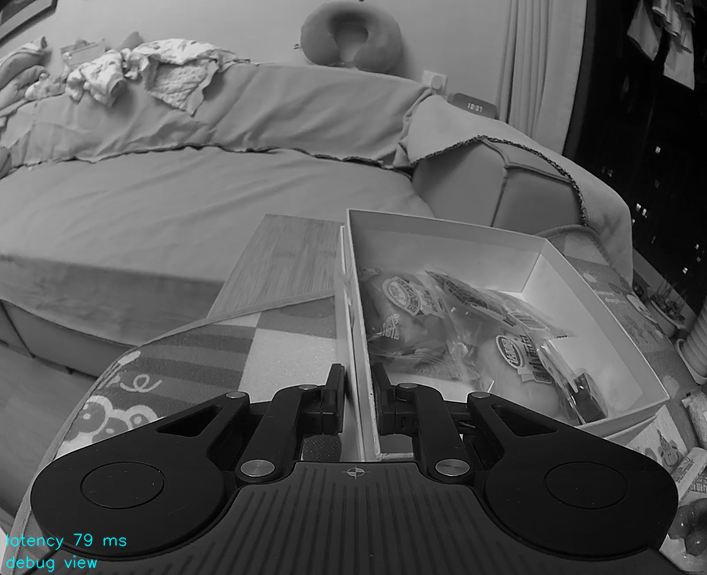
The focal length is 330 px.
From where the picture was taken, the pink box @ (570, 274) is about two hundred forty millimetres away.
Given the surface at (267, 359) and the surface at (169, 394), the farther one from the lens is the surface at (267, 359).
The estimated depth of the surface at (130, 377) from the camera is one hundred seventy millimetres.
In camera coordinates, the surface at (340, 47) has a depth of eight hundred seventy-eight millimetres.
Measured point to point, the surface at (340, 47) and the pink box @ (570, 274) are one thousand forty-eight millimetres apart.
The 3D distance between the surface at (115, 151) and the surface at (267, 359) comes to one thousand one hundred twenty-eight millimetres.
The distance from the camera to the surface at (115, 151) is eight hundred forty-four millimetres.
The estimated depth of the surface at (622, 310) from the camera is three hundred thirty-four millimetres.
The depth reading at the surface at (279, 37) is eight hundred fifty-four millimetres.
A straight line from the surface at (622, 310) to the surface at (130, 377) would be five hundred thirty millimetres long.
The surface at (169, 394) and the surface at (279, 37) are one thousand one hundred fifty-nine millimetres apart.
